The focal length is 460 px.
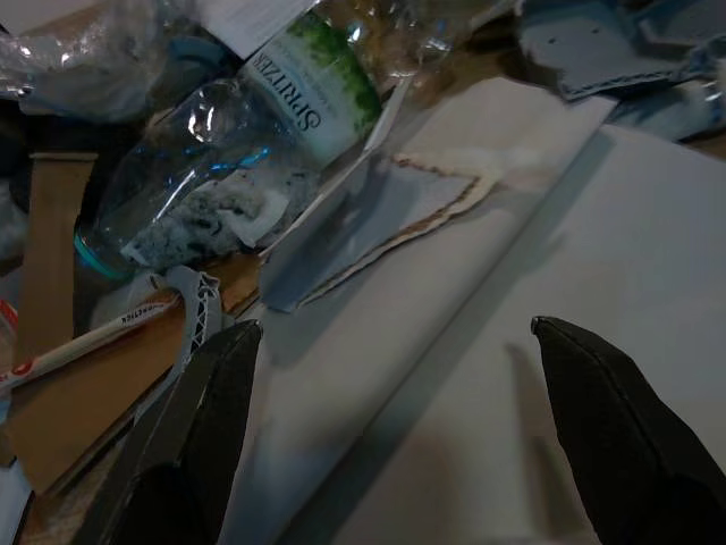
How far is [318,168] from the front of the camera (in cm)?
19.0

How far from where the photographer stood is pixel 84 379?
0.155 metres

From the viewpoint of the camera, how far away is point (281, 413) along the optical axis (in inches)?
4.76

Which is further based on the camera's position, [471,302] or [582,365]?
[471,302]

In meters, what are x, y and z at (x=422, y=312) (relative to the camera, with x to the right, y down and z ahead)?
(0.017, 0.014, 0.130)

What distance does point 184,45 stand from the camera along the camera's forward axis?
214 mm

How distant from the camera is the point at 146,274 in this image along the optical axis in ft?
0.615

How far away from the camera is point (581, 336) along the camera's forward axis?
0.306 ft

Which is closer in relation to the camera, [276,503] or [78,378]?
[276,503]

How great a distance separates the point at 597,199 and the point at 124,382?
165mm

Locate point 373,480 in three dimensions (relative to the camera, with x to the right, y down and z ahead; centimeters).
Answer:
(0.3, 5.2, 11.1)

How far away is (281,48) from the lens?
6.70 inches

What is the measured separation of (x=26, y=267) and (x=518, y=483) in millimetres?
199

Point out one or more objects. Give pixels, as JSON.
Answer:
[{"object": "clear plastic bottle", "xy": [244, 136]}]

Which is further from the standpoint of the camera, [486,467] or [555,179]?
[555,179]

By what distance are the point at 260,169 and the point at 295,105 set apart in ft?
0.094

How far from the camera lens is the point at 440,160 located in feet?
0.554

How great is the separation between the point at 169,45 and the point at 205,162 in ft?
0.250
